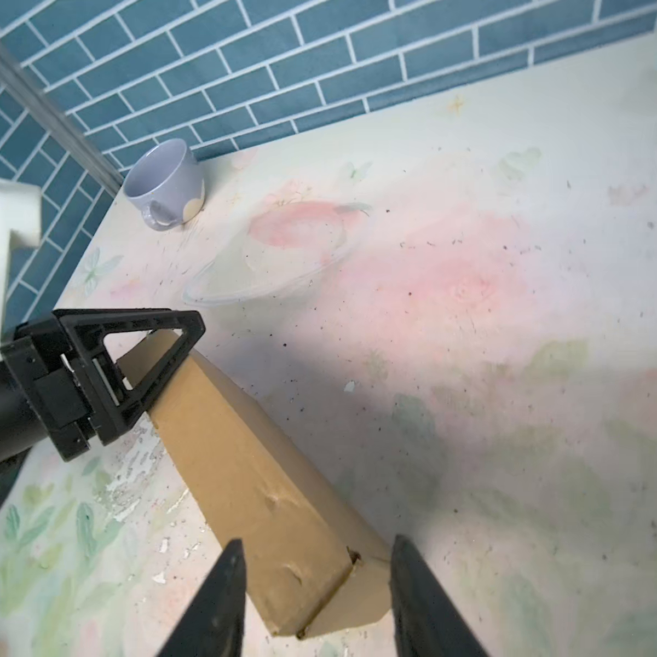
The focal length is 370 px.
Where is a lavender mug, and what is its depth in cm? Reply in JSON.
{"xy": [163, 185], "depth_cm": 52.7}
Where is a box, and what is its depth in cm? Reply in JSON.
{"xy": [316, 555], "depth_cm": 15.5}
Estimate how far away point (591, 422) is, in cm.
26.4
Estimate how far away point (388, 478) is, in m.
0.30
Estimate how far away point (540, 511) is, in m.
0.25
